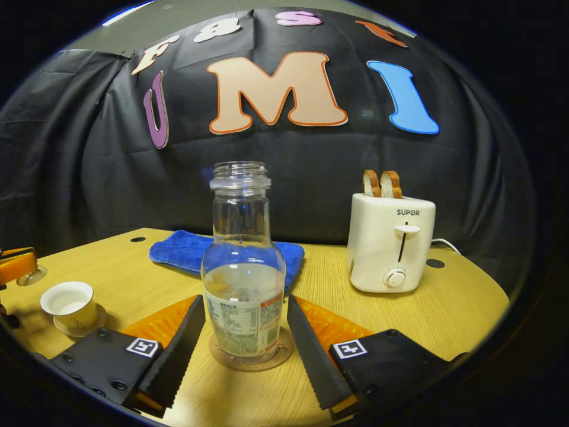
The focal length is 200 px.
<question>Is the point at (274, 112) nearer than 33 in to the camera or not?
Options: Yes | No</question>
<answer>Yes</answer>
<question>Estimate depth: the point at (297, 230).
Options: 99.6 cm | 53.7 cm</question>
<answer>53.7 cm</answer>
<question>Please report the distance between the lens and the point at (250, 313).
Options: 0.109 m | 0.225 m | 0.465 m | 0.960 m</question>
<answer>0.109 m</answer>
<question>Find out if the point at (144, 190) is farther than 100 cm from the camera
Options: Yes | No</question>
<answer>No</answer>
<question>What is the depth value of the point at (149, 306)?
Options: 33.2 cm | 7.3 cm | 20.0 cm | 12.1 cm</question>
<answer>20.0 cm</answer>
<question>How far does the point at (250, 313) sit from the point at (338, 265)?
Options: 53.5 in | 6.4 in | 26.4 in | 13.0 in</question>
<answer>13.0 in</answer>
